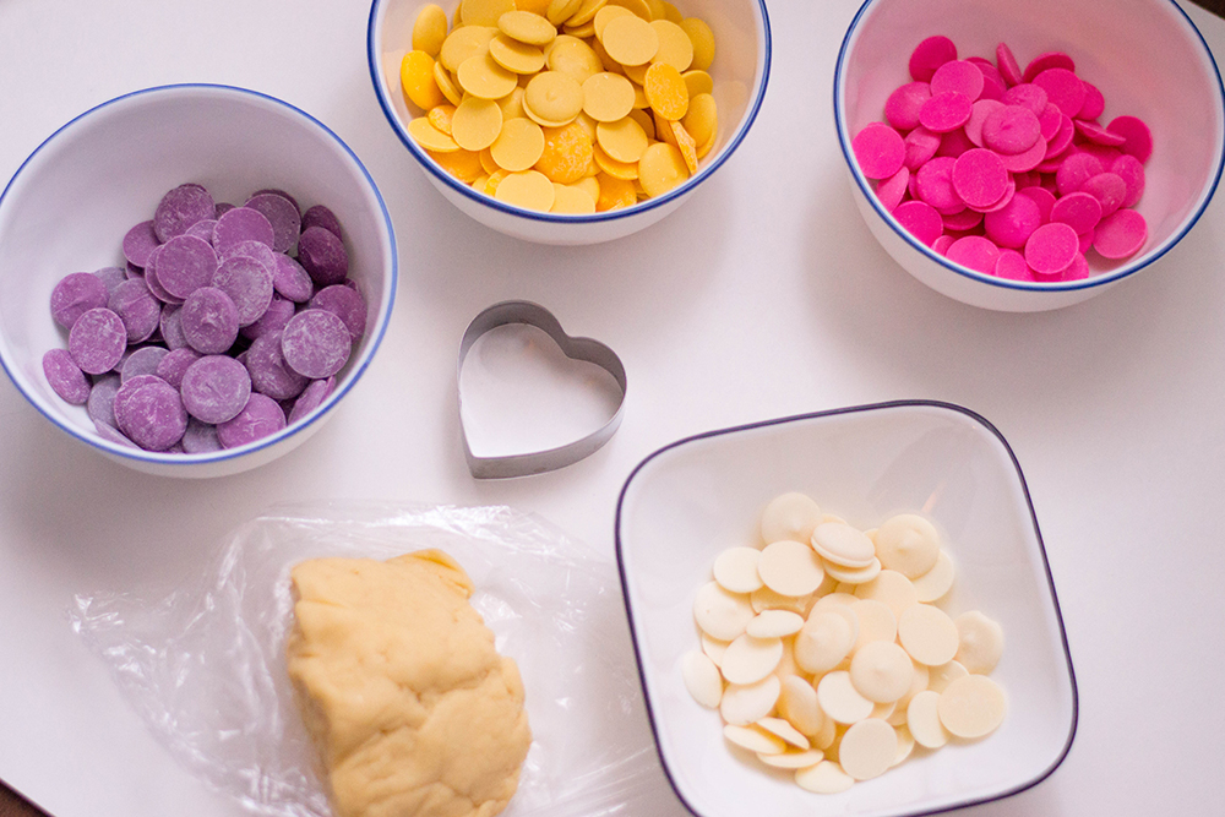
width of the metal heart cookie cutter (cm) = 5.5
